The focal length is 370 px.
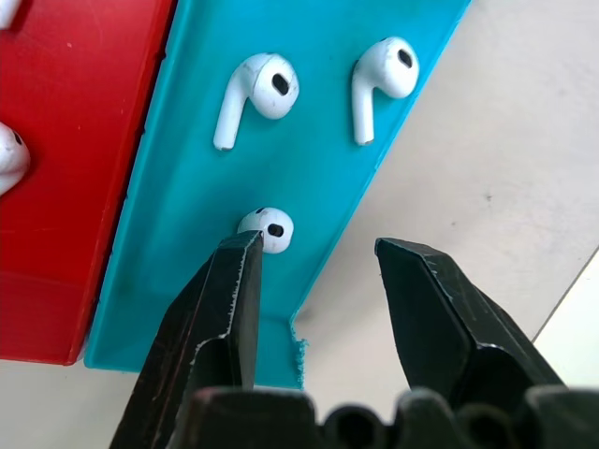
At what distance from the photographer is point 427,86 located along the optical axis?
127mm

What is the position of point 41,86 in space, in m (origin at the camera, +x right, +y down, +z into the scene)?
(-0.070, -0.038, 0.100)

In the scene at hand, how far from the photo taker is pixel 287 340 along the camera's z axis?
155 mm

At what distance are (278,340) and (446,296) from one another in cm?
9.7

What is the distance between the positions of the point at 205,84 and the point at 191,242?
5.4cm

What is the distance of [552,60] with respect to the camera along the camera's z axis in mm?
133

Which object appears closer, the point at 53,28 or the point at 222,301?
the point at 222,301

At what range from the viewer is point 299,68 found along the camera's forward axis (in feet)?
0.370

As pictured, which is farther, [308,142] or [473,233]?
[473,233]

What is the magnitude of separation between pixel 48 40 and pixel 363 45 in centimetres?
8.8

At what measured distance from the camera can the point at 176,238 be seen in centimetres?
12.8

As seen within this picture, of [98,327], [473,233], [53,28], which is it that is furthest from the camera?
[473,233]

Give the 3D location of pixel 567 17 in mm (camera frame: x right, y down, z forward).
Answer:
(94, -71, 127)

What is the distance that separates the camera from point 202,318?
64mm

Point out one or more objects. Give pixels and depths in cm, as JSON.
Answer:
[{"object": "tray", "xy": [309, 187], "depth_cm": 13.2}, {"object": "earbuds", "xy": [264, 227], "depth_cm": 12.6}]

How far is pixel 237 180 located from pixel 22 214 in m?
0.068

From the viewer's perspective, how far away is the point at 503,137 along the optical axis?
14.4cm

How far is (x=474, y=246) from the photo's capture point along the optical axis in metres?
0.167
